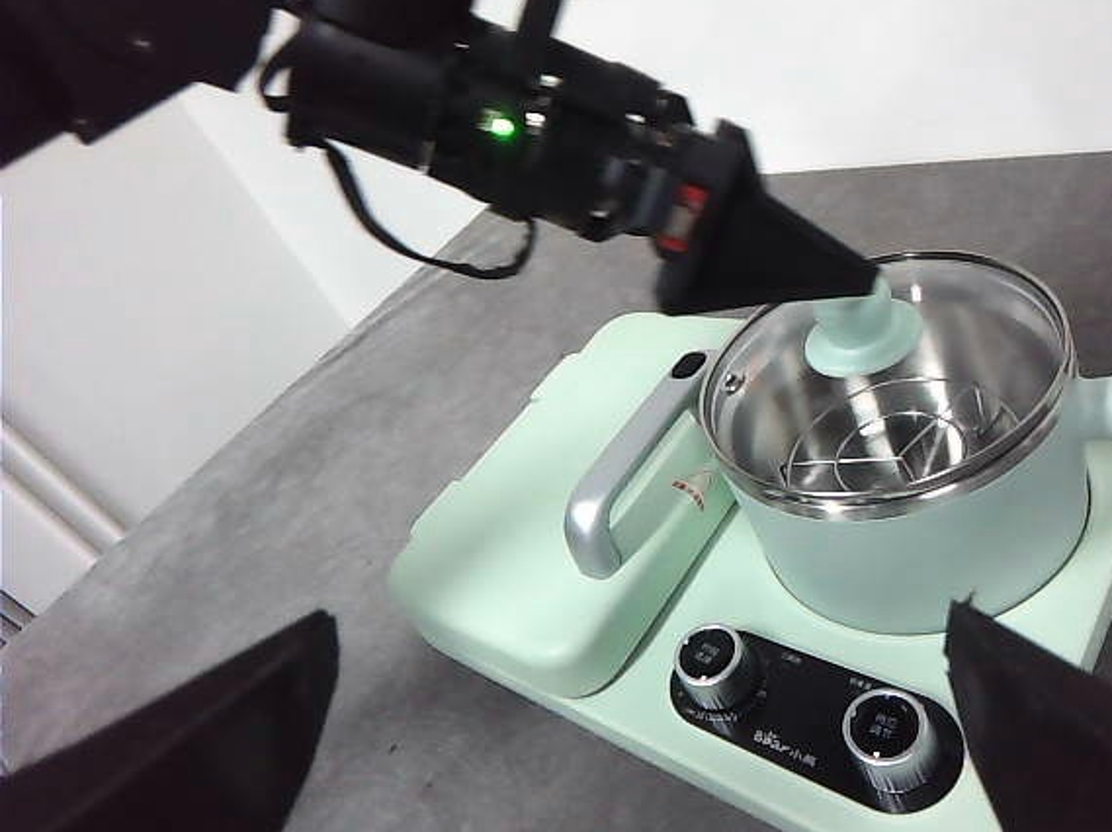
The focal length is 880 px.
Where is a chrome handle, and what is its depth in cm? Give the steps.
Pixel: (589, 510)
Endpoints: (579, 567), (662, 380)
Apparent span = √((662 - 579)² + (567 - 380)²) = 205 px
True span ≈ 11.1 cm
Depth = focal length · true span / apparent span = 880 · 11.1 / 205 = 47.6 cm
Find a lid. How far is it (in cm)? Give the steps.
Pixel: (896, 413)
Endpoints: (721, 461), (1061, 315)
Apparent span = √((1061 - 721)² + (461 - 315)²) = 370 px
True span ≈ 15.3 cm
Depth = focal length · true span / apparent span = 880 · 15.3 / 370 = 36.4 cm
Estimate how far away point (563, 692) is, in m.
0.438
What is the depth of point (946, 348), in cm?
38.5
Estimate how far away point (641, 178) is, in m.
0.307
